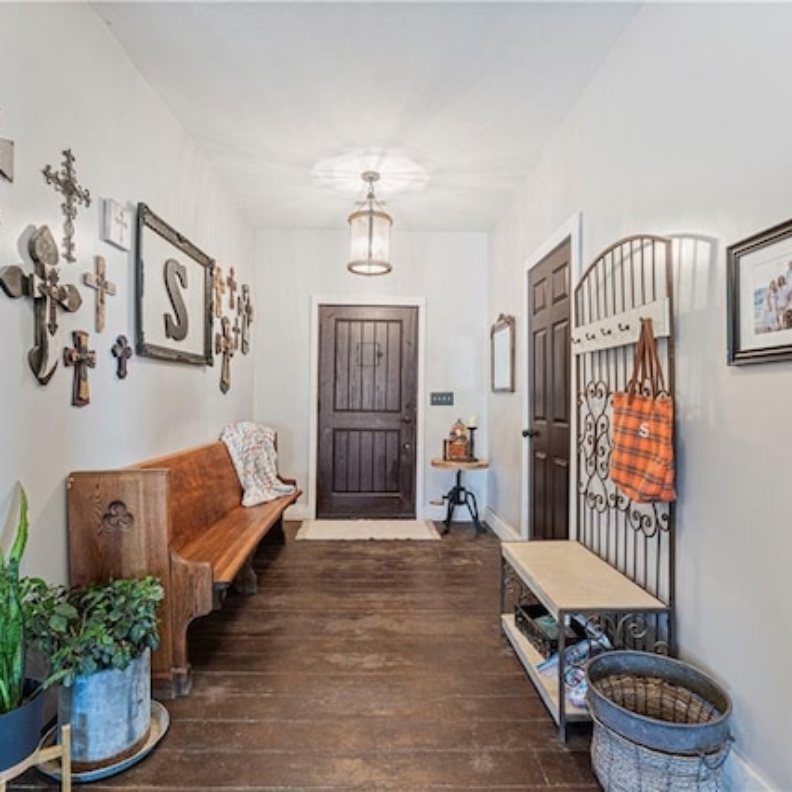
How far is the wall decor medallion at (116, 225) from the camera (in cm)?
213.4
